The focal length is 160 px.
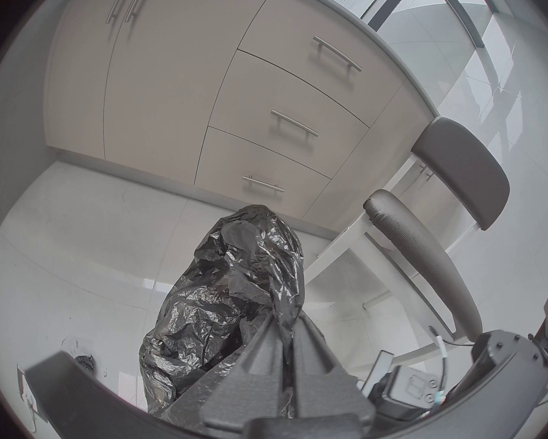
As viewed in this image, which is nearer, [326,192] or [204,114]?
[204,114]

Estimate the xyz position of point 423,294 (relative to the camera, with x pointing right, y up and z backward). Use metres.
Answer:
(0.263, -0.132, -0.203)

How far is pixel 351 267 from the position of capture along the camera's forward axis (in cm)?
81.7

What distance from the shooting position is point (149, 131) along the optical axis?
400mm

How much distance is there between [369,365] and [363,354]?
209 millimetres

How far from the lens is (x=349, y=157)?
1.694ft

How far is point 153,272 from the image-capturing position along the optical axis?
1.308 ft

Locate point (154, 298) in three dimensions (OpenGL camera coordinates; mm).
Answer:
(-321, -204, -356)

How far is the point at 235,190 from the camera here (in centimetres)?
59.1

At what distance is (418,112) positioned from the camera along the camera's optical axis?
0.380 meters

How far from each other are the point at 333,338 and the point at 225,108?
0.817 meters

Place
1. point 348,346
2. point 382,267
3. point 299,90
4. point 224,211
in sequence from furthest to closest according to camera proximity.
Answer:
point 224,211 > point 348,346 > point 299,90 > point 382,267

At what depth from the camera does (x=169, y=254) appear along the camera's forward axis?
0.459 meters

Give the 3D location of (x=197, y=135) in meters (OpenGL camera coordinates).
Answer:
(-0.229, 0.250, -0.436)

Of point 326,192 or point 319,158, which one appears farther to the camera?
point 326,192

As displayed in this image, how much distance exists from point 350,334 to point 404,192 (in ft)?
2.211

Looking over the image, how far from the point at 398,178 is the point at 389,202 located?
33.0 centimetres

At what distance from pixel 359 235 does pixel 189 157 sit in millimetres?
527

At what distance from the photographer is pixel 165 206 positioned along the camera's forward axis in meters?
0.565

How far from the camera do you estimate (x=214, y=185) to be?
0.567 m

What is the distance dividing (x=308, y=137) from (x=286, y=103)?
0.399 feet

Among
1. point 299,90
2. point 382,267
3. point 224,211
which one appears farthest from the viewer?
point 224,211

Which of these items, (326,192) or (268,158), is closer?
(268,158)
